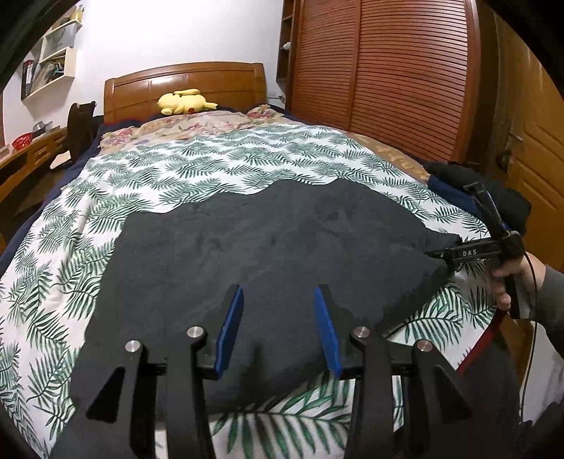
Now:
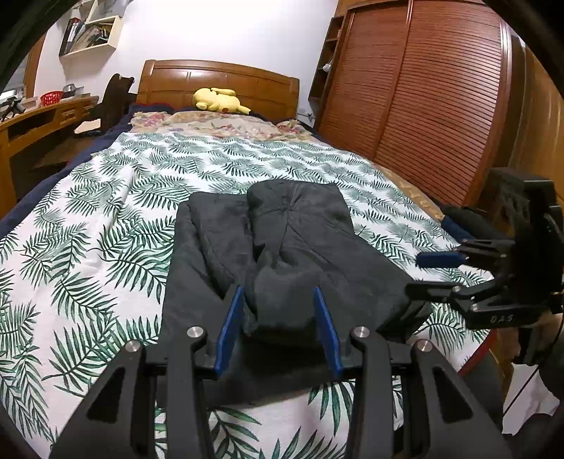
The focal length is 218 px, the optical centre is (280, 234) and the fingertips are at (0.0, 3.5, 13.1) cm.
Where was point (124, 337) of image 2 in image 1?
[71, 363]
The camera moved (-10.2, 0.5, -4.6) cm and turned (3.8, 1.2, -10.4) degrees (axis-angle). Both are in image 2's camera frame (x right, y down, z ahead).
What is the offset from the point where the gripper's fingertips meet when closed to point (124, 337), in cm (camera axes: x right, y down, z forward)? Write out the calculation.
Match in image 1: (71, 363)
Lens distortion: too large to triangulate
Estimated depth ≈ 14.9 cm
Right of the camera ≈ -14.8 cm
Down from the camera ≈ 9.7 cm
Offset = (right, down, depth) − fingertips = (-14.8, 9.7, 14.9) − (0.0, 3.5, 13.1) = (-14.8, 6.2, 1.8) cm
Would the fingertips close on that exact spot? no
